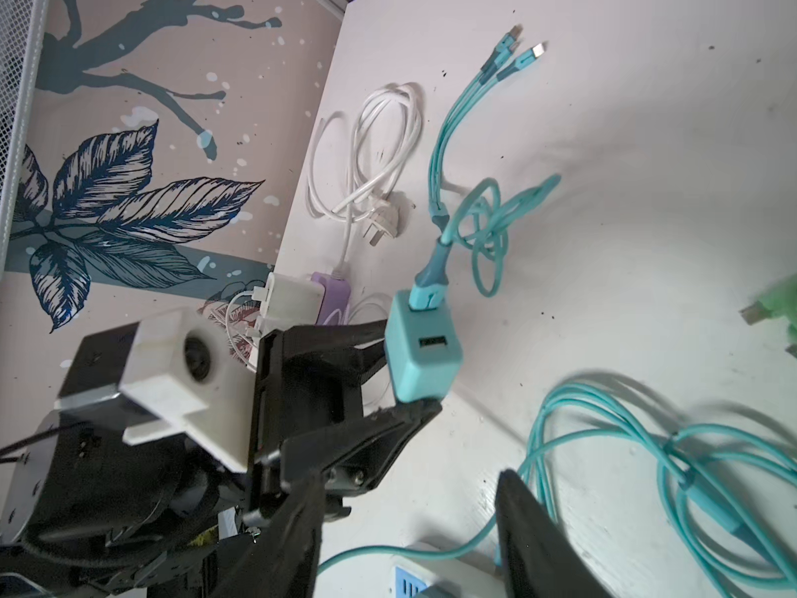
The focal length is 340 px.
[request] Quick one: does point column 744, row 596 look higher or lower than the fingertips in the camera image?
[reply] lower
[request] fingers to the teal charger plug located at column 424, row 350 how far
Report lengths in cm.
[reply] 5.6 cm
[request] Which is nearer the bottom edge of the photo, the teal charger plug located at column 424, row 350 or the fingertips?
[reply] the fingertips
